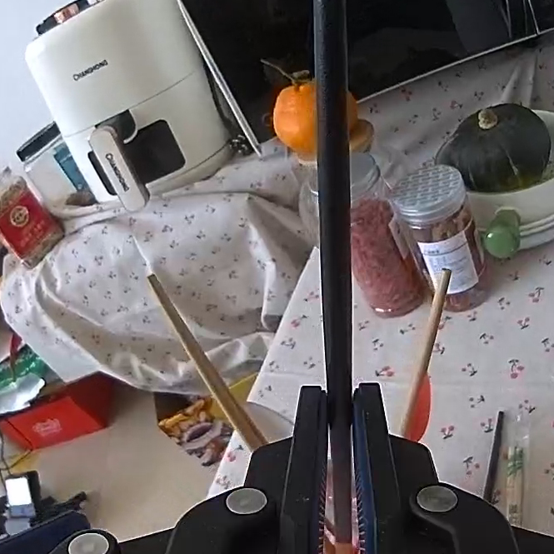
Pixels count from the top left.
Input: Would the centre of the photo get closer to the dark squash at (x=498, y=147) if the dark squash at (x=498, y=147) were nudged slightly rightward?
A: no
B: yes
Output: A
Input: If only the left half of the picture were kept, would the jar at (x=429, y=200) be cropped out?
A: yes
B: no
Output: A
